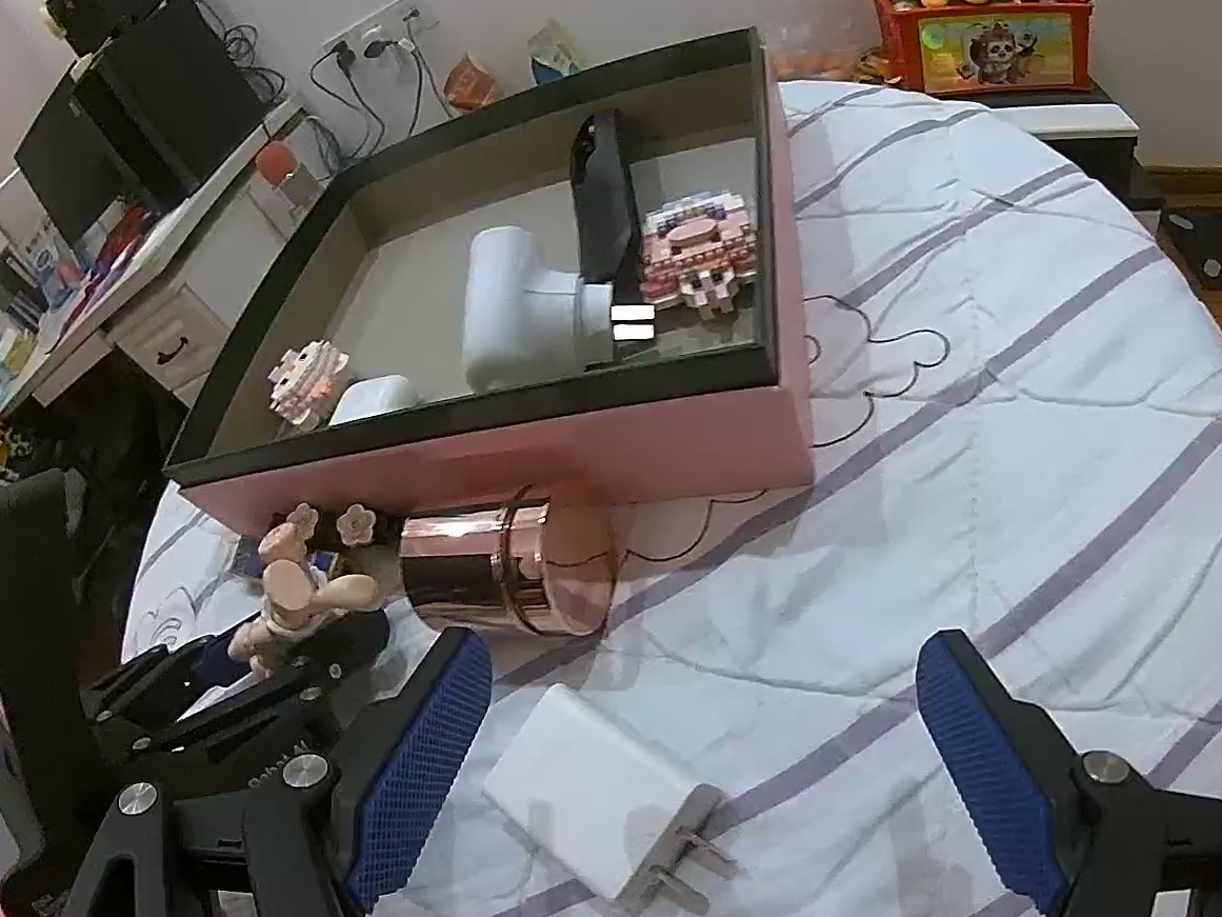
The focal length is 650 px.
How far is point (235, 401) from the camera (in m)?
0.27
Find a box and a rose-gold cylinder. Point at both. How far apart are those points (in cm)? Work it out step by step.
Box: at (698, 415), depth ≈ 16.9 cm
Rose-gold cylinder: at (528, 562), depth ≈ 16.3 cm
Difference in the image plane ≈ 5.8 cm
Depth difference = 16.9 - 16.3 = 0.6 cm
Straight-line distance = √(difference in the image plane² + depth difference²) = √(5.8² + 0.6²) = 5.8 cm
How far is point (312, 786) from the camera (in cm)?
6.6
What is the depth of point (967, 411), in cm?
18.9
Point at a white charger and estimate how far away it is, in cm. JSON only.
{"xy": [581, 785], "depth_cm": 14.3}
